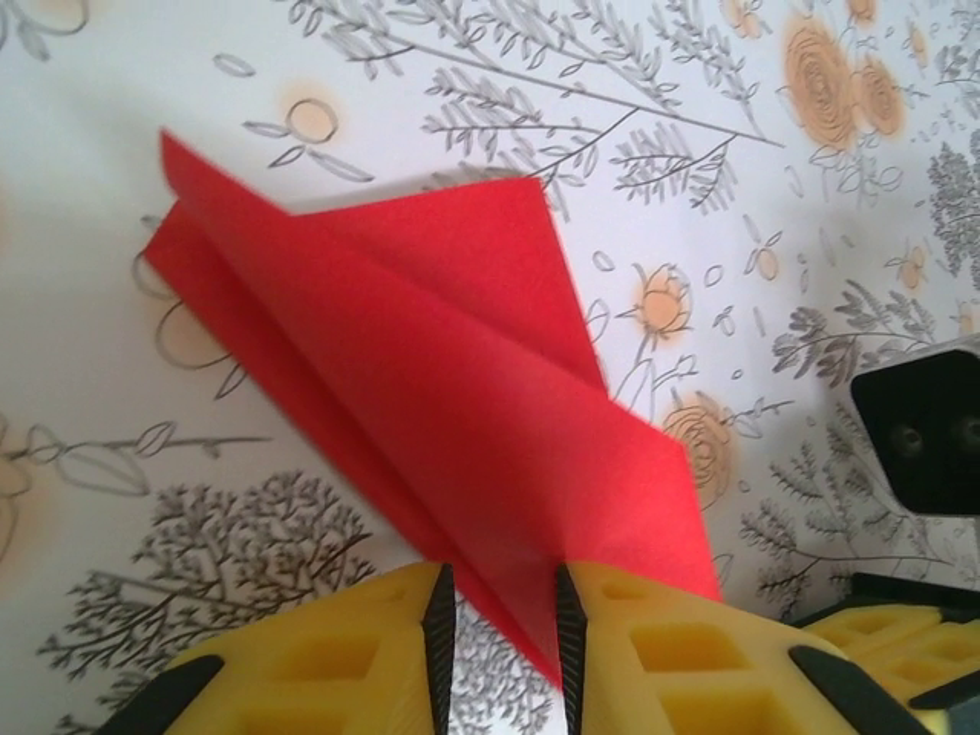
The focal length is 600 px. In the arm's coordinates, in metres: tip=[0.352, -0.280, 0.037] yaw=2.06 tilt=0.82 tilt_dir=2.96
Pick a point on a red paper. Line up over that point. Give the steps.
Red paper: at (409, 328)
Spot straight below the gripper: (505, 586)
Gap right in the picture: about -0.019 m
Gap up in the picture: about 0.039 m
Picture right, in the arm's axes = (cos(yaw), sin(yaw)) = (cos(2.06), sin(2.06)) = (-0.470, 0.883)
Picture up, in the arm's axes = (-sin(yaw), cos(yaw)) = (-0.883, -0.470)
Move = gap right * picture right + gap up * picture up = -0.019 * (-0.470, 0.883) + 0.039 * (-0.883, -0.470) = (-0.026, -0.035) m
New position = tip + move = (0.352, -0.280) + (-0.026, -0.035) = (0.326, -0.315) m
Length of the move = sqrt((-0.026)^2 + (-0.035)^2) = 0.044 m
Lined up before moving (within 0.02 m)? 0.044 >= 0.02, so no
